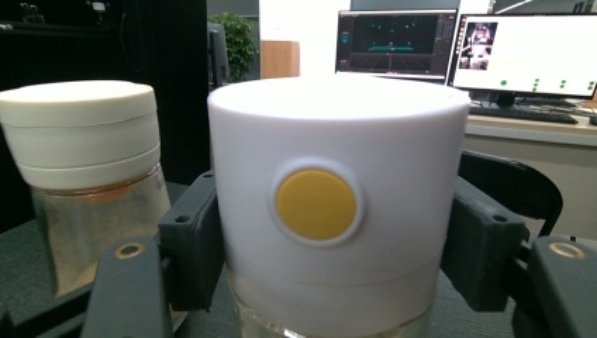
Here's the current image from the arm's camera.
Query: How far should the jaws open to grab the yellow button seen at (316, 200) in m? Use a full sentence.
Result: The physical width of the yellow button seen at (316, 200) comes out to 0.016 m.
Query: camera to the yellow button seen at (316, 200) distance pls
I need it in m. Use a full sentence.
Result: Along the camera's viewing axis, the yellow button seen at (316, 200) is 0.059 m out.
